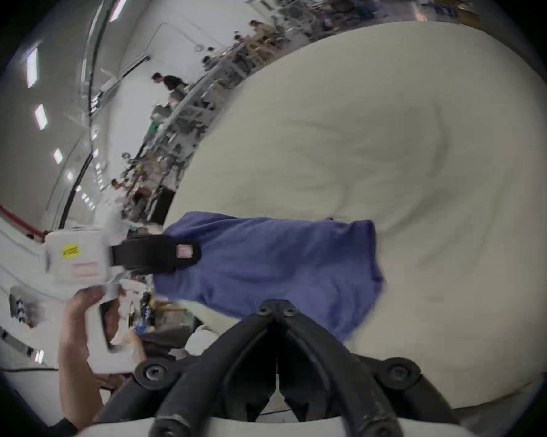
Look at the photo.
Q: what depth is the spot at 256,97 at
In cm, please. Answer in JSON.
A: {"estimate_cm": 71.1}
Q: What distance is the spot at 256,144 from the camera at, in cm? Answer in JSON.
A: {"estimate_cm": 50.4}
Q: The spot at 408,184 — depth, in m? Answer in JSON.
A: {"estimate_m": 0.203}
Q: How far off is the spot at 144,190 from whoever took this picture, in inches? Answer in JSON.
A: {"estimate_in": 125.7}
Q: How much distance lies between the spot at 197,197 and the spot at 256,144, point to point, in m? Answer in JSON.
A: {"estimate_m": 0.310}
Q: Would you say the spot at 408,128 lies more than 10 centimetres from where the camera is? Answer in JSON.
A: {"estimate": true}
